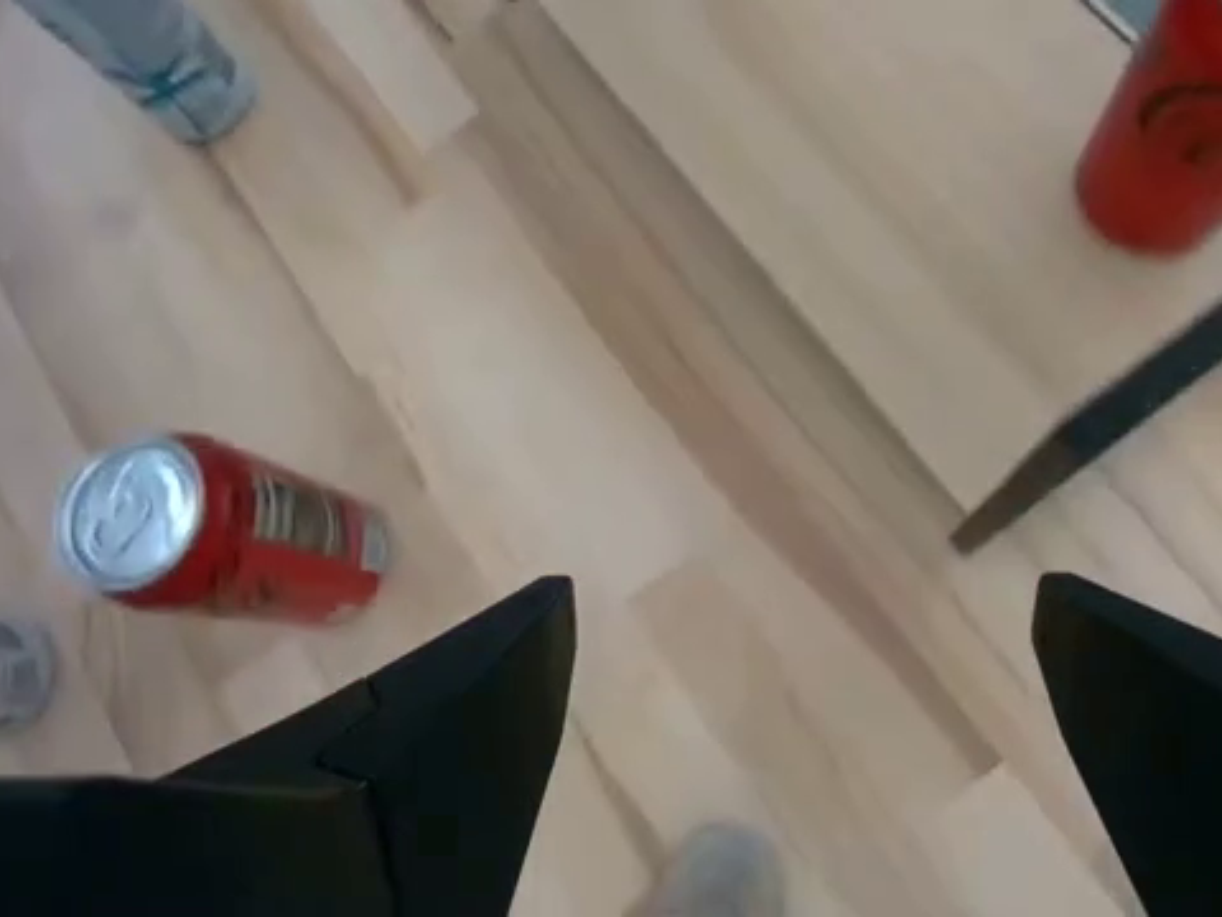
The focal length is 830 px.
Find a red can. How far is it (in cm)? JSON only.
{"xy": [197, 531], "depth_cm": 27.7}
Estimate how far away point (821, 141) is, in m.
0.376
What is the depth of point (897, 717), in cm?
35.5
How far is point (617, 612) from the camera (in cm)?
37.8
